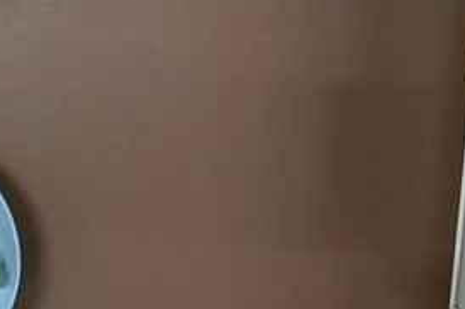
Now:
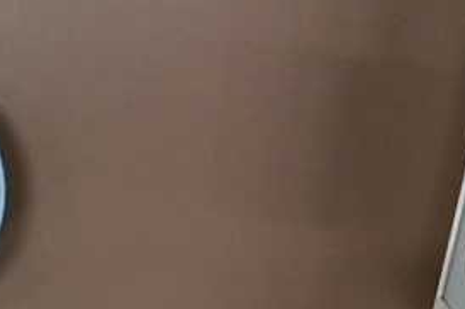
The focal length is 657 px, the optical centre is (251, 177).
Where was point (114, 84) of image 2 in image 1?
[114, 135]
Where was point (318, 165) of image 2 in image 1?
[319, 190]
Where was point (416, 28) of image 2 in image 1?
[397, 48]
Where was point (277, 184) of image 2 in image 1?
[281, 213]
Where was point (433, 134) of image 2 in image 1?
[427, 148]
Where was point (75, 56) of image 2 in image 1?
[75, 113]
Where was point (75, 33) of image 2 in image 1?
[72, 90]
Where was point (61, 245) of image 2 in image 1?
[80, 296]
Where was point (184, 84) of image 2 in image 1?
[181, 127]
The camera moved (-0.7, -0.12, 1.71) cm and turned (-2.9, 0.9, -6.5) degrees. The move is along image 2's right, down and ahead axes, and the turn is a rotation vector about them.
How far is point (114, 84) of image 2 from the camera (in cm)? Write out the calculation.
Match in image 1: (114, 135)
Lens distortion: small
Without the rotation = (114, 135) rotated by (2.9, -0.9, 6.5) degrees = (110, 85)
Parallax in x = 110 - 114 = -4 px, too small to triangulate
Depth ≈ 55.5 cm
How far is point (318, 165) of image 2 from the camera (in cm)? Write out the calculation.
Match in image 1: (319, 190)
Lens distortion: small
Without the rotation = (319, 190) rotated by (2.9, -0.9, 6.5) degrees = (309, 164)
Parallax in x = 309 - 318 = -9 px, too small to triangulate
Depth ≈ 56.3 cm
